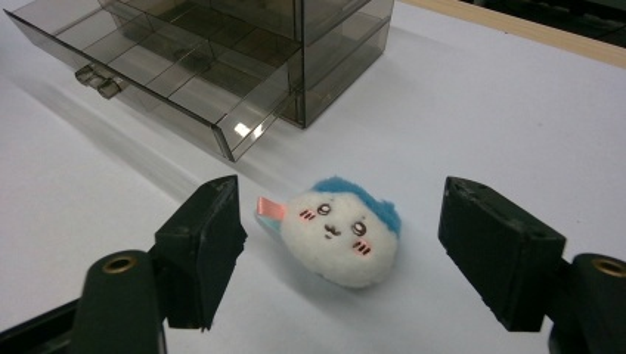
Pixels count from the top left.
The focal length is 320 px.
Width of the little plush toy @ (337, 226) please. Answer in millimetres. 65 mm
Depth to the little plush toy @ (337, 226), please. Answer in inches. 6.4 in
